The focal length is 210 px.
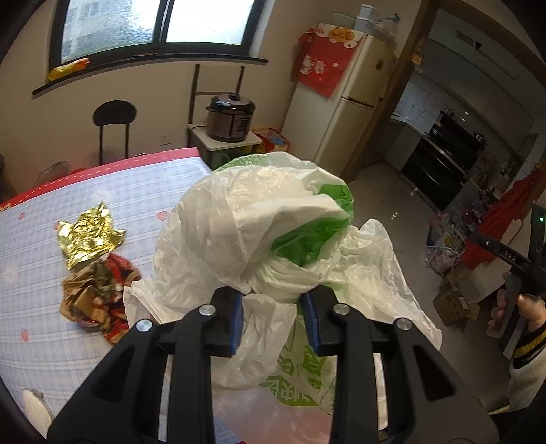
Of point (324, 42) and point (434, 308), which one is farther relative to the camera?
point (434, 308)

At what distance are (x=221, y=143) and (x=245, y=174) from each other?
118.3 cm

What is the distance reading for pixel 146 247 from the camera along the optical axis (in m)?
0.325

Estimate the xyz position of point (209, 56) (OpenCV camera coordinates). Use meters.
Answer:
(-0.407, -1.035, 0.995)

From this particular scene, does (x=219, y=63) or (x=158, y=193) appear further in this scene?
(x=219, y=63)

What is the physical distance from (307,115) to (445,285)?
1.924 meters

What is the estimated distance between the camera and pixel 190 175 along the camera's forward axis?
1.555 ft

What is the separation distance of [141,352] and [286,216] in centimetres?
8.1

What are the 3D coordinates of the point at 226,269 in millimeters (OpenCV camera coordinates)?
(-22, 24, 95)

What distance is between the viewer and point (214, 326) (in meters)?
0.073

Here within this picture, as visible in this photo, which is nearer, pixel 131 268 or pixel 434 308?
pixel 131 268

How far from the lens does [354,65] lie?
3.315ft

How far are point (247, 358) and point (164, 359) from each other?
0.149ft

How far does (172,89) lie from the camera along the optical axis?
1.022 m

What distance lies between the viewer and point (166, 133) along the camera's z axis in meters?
1.241

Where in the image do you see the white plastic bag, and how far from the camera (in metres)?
(246,218), 0.088 metres

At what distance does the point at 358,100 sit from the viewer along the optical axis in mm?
1245

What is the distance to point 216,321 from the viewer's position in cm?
7.5
